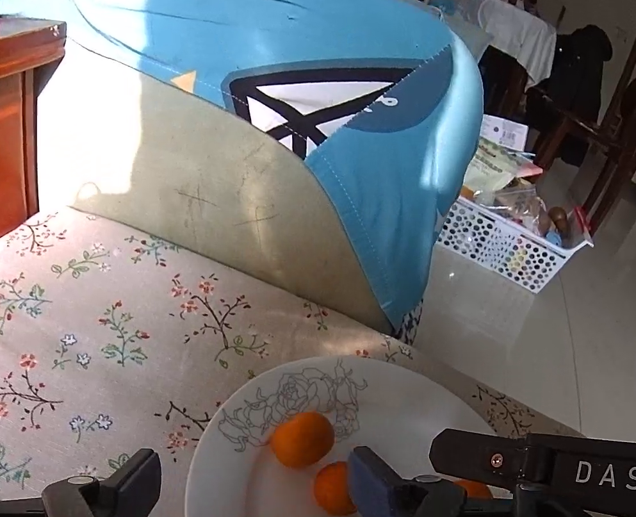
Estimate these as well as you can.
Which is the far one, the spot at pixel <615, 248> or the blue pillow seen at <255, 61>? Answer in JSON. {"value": "spot at pixel <615, 248>"}
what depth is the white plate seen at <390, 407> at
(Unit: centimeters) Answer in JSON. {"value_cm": 28.8}
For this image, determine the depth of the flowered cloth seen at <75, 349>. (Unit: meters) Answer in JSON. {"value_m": 0.262}
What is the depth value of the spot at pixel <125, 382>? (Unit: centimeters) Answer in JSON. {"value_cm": 25.5}
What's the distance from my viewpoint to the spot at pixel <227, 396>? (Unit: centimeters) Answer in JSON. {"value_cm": 26.9}
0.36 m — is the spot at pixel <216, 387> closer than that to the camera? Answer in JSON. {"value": true}
